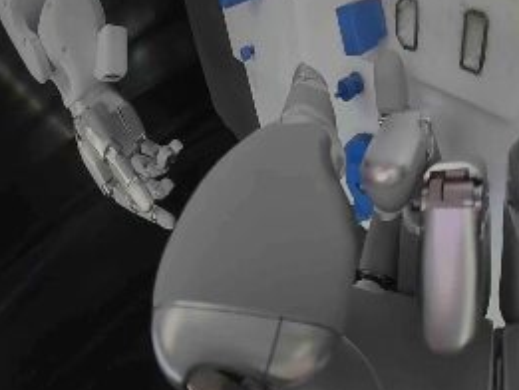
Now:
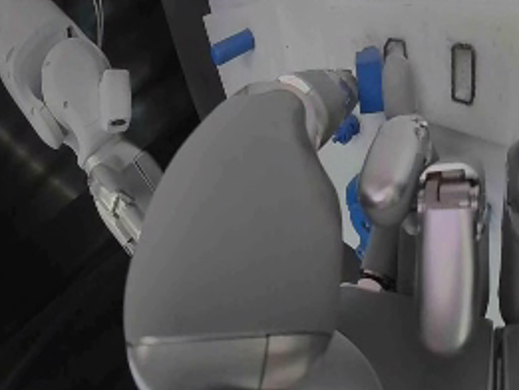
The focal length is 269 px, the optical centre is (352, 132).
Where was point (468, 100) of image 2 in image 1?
[476, 69]
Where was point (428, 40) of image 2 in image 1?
[441, 3]
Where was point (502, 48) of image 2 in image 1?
[516, 20]
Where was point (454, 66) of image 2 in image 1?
[465, 33]
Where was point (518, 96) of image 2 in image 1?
out of view
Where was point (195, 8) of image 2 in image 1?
out of view
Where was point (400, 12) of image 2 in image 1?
out of view
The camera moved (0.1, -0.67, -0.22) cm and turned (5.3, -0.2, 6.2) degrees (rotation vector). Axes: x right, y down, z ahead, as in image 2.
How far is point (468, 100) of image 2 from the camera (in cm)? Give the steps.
Same point in image 1: (476, 69)
Lens distortion: too large to triangulate
Depth ~ 12.0 cm
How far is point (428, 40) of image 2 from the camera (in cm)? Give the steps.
Same point in image 1: (441, 3)
Lens distortion: too large to triangulate
Depth ~ 12.1 cm
